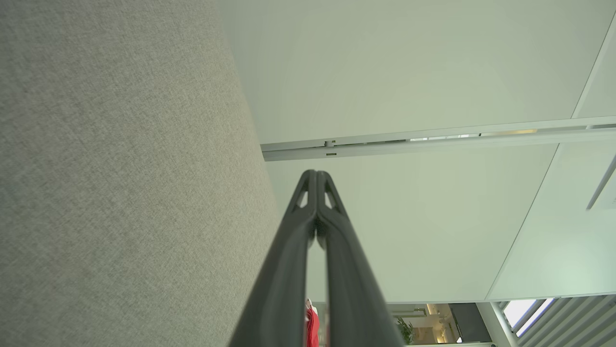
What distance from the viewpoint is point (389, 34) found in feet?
1.873

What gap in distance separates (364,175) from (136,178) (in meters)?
0.730

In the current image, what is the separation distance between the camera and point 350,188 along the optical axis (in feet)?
2.780

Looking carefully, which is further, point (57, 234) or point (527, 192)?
point (527, 192)

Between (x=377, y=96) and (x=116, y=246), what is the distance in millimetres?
653

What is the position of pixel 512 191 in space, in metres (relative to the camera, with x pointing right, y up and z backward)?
(0.729, -0.090, -0.813)

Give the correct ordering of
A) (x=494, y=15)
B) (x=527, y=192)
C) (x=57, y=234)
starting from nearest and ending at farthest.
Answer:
(x=57, y=234) < (x=494, y=15) < (x=527, y=192)

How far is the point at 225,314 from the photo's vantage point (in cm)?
23.9

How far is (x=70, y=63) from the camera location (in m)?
0.113

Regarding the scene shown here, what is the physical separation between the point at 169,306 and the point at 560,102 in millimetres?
1016

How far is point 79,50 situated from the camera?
0.117 m

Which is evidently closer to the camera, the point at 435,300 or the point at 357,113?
the point at 357,113

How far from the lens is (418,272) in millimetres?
1072

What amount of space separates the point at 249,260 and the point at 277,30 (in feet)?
1.794

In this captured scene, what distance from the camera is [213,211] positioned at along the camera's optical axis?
0.736 ft

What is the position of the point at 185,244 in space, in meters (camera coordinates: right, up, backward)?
(-0.099, -0.063, -0.188)

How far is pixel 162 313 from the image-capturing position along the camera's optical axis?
0.164 meters

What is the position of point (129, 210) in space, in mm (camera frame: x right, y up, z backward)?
(-112, -28, -143)

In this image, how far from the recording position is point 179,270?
181mm

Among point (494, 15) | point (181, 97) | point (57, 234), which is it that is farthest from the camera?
point (494, 15)

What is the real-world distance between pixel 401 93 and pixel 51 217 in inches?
27.58

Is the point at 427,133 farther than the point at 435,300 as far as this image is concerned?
No

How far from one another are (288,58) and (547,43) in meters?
0.659
